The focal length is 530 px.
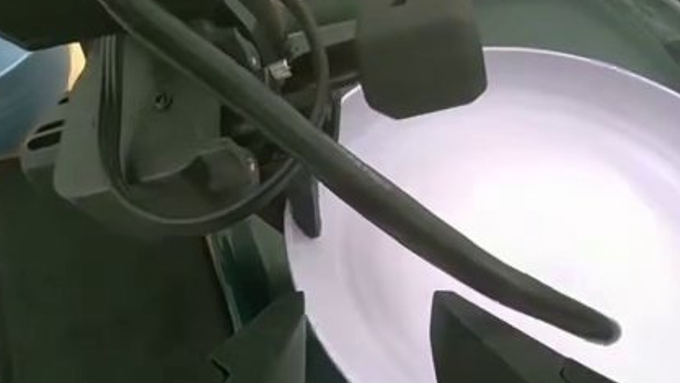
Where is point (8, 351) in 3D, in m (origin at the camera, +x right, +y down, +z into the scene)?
(-0.166, 0.080, 0.253)

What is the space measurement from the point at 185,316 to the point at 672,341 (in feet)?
0.781

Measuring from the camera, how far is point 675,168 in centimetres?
30.3

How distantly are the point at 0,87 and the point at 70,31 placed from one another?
0.212m

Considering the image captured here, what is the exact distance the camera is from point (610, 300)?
0.873ft

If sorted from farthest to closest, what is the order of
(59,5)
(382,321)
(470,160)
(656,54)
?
(656,54) > (470,160) > (382,321) > (59,5)

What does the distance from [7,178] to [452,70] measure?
0.931 feet

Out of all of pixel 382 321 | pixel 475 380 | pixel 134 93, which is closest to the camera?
pixel 475 380

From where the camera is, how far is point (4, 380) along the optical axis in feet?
0.799

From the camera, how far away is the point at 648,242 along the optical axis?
287mm

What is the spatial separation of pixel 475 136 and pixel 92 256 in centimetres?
23.6

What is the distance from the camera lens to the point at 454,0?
0.577ft

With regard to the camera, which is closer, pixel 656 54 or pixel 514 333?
pixel 514 333

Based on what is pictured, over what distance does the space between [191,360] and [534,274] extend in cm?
17.9

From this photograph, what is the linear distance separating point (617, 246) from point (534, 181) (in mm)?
57

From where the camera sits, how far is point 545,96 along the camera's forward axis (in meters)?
0.341

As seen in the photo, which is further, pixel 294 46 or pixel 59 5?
pixel 294 46

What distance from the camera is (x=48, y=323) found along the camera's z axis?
263mm

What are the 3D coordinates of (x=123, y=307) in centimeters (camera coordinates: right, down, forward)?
(-11.4, 6.1, 26.9)

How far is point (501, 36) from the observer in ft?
1.338

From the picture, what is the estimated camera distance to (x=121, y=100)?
0.497 feet

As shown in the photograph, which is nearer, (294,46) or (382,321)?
(294,46)

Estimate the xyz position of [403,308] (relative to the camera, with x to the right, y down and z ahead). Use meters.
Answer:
(0.032, 0.059, 0.265)
